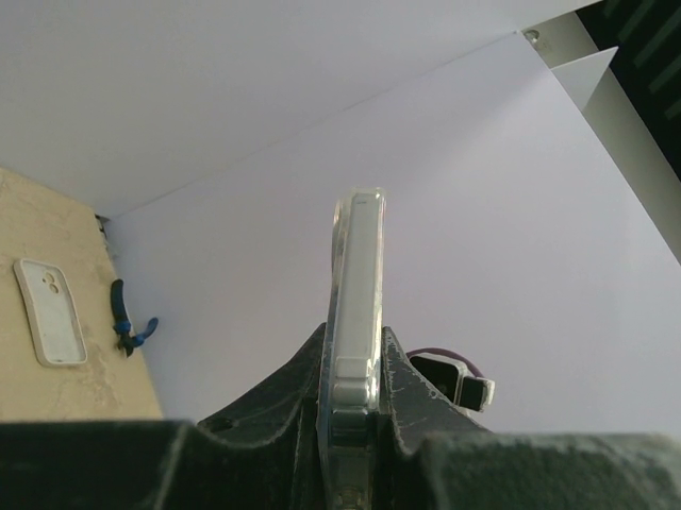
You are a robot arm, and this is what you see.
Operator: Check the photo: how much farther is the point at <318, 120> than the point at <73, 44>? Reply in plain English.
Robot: Just about 0.360m.
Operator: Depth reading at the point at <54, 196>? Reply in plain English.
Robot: 0.791m, roughly.
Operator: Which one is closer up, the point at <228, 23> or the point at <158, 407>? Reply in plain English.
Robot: The point at <228, 23> is closer.
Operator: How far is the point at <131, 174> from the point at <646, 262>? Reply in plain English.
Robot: The distance is about 0.939m.
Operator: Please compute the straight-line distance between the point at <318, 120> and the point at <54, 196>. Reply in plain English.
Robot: That's roughly 0.480m.
